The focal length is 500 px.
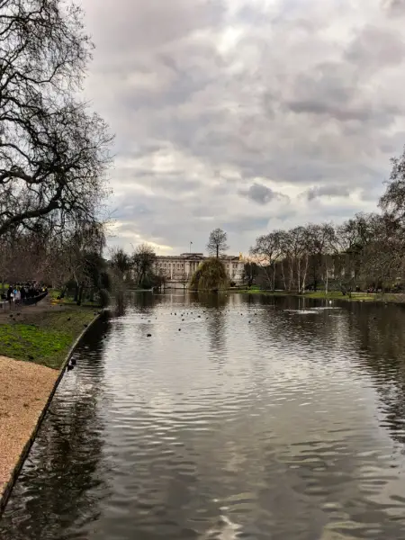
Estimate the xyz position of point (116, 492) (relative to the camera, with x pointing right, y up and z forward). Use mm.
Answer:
(-1436, -3721, 8344)

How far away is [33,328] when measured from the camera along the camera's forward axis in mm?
28406

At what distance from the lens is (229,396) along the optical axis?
14898 millimetres

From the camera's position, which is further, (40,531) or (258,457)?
(258,457)

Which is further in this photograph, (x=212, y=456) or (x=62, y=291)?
(x=62, y=291)

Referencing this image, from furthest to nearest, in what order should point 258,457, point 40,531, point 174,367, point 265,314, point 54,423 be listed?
point 265,314 → point 174,367 → point 54,423 → point 258,457 → point 40,531

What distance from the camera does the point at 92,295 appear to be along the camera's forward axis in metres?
58.1

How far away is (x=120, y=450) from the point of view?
10.3 m

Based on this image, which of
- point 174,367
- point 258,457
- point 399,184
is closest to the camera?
point 258,457

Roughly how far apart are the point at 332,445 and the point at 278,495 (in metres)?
2.91

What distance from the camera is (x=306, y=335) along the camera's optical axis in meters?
30.6

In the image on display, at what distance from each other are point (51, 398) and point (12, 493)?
619cm

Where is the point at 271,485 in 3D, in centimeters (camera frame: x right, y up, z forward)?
(121, -377, 874)

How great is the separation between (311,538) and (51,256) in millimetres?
10764

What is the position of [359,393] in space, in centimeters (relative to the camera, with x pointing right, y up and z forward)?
(482, -380, 1534)

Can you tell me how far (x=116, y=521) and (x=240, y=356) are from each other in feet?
49.6

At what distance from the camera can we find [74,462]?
9.64 metres

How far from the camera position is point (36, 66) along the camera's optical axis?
12.4m

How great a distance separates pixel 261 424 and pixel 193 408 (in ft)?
7.03

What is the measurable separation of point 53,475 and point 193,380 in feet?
27.7

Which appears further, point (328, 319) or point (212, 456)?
point (328, 319)

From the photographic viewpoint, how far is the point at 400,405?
1406 centimetres

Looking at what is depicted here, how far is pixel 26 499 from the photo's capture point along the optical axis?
7.98m
